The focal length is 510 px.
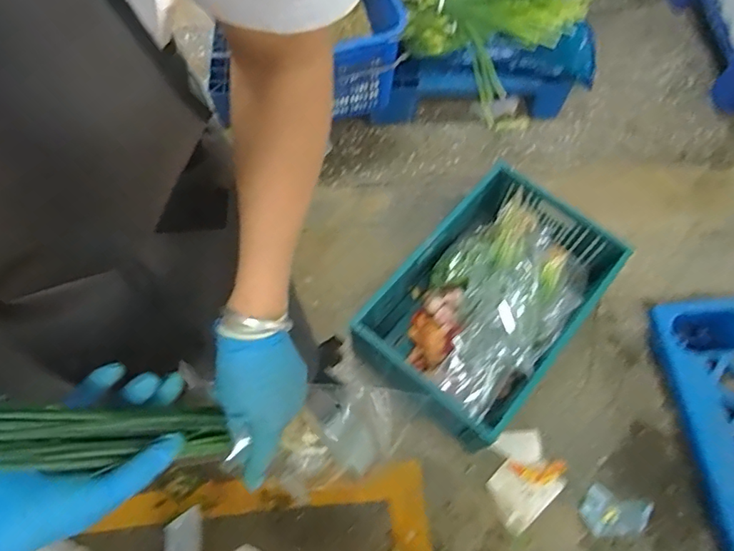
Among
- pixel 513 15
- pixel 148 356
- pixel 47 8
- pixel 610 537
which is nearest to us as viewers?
pixel 47 8

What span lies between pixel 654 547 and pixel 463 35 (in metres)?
1.431

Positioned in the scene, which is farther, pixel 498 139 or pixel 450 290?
pixel 498 139

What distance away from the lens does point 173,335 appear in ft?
1.628

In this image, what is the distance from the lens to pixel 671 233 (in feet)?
5.202

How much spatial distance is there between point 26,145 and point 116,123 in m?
0.037

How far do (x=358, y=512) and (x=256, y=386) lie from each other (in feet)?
3.097

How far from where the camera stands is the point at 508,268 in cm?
122.0

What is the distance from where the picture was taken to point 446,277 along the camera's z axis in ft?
4.125

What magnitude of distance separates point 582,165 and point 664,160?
0.263 m

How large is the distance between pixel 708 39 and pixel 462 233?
118.0cm

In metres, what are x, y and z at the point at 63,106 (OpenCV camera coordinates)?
(-0.124, -0.069, 0.207)

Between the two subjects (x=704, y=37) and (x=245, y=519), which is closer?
(x=245, y=519)

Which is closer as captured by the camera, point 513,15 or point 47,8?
point 47,8

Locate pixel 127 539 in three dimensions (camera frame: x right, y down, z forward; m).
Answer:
(-0.523, 0.576, 1.107)

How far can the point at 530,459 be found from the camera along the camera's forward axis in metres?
1.218

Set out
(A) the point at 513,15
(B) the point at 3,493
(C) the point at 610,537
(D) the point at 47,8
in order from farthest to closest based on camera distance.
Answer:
(A) the point at 513,15 > (C) the point at 610,537 > (B) the point at 3,493 > (D) the point at 47,8

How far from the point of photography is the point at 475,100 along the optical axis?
5.415 ft

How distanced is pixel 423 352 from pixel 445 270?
0.216 meters

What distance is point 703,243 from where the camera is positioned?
1.607m

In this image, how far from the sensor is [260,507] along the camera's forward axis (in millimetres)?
1195

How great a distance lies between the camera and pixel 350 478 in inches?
47.92

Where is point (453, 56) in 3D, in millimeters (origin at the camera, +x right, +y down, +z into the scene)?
(260, -656, 1520)
